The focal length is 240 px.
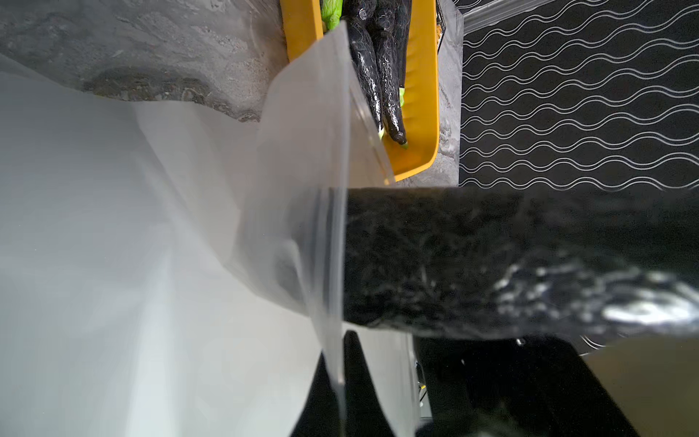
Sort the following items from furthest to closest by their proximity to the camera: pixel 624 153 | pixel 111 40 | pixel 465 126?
pixel 465 126
pixel 624 153
pixel 111 40

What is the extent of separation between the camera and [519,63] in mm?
621

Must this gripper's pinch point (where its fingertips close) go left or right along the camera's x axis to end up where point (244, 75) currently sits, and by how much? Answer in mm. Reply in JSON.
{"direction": "left", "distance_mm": 94}

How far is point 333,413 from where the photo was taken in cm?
6.1

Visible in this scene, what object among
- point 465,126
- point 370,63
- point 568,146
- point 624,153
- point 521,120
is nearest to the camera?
point 370,63

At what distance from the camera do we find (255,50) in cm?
23.4

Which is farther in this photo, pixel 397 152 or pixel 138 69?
pixel 397 152

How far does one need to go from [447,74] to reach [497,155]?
0.251 meters

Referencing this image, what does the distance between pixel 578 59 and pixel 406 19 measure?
0.483 m

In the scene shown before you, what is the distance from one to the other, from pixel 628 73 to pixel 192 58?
77.6 centimetres

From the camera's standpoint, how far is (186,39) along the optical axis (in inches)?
7.64

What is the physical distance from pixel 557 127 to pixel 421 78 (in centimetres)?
43.4

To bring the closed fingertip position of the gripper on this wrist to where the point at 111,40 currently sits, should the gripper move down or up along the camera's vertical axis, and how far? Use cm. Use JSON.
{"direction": "up", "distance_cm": 15.5}

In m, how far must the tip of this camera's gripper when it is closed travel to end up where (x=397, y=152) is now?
0.347

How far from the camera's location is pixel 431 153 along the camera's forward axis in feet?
1.254

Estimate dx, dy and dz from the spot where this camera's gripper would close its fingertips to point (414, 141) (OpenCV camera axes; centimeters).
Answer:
(11.3, -15.1, 30.2)

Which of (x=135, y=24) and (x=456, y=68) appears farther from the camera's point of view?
(x=456, y=68)

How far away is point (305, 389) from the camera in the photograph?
0.794 feet

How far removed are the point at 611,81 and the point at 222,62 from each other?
745 millimetres

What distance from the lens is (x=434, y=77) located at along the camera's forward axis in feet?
1.214

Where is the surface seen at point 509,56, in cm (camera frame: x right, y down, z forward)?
(43.1, -36.7, 63.5)

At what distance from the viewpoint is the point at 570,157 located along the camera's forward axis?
56.4 cm

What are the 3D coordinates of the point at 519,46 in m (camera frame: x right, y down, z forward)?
(0.446, -0.382, 0.619)

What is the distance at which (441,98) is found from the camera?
1.872ft

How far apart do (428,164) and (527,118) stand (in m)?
0.443

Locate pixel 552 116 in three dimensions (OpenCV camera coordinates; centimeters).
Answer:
(49.8, -20.2, 58.1)
